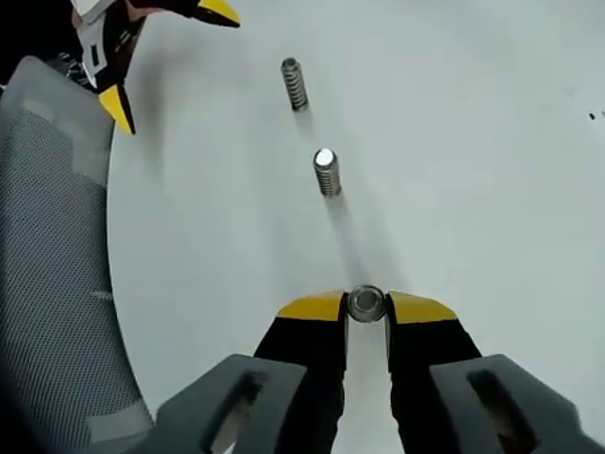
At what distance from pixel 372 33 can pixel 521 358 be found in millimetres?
371

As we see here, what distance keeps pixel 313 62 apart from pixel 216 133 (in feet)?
0.42

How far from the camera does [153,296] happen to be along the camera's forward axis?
21.9 cm

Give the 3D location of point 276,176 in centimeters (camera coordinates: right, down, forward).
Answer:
(-2.2, -4.1, 23.0)

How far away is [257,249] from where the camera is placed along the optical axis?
0.710 ft

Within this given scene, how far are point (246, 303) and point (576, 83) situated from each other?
48.8 cm

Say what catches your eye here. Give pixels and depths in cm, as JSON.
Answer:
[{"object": "spring", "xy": [367, 303], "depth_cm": 11.7}]

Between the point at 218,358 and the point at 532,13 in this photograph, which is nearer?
the point at 218,358

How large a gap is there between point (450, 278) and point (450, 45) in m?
0.27

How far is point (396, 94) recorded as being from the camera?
0.24 m

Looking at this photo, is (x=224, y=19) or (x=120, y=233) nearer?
(x=224, y=19)

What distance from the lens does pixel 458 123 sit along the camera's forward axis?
21.8cm

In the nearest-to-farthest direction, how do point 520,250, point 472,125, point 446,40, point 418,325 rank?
point 418,325, point 520,250, point 472,125, point 446,40

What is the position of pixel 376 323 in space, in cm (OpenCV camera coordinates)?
(5.0, 7.1, 18.8)

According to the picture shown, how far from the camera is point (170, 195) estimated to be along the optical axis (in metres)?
0.24

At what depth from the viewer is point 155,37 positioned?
1.085 feet

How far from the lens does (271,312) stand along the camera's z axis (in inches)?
7.96

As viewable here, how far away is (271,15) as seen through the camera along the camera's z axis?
0.29m
